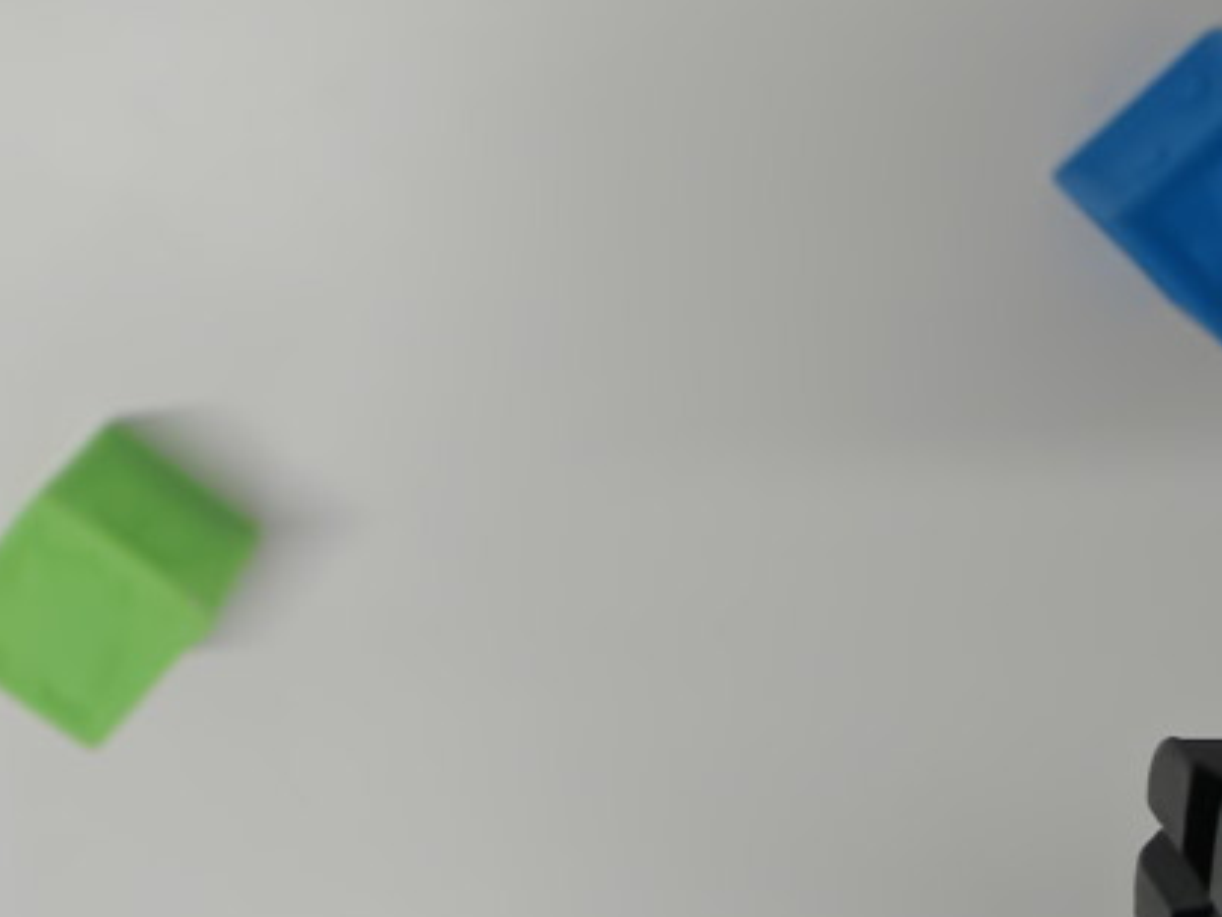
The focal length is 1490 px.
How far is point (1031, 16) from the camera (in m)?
0.387
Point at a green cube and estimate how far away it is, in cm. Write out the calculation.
Location: (107, 578)
Edge pixels: (17, 695), (189, 477)
Apparent size = √((189 − 17)² + (695 − 477)²) = 278 px
Real size ≈ 7.3 cm
Depth = focal length × real size / apparent size = 1490 × 7.3 / 278 = 39.1 cm
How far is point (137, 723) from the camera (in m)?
0.458
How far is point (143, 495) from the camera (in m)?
0.410
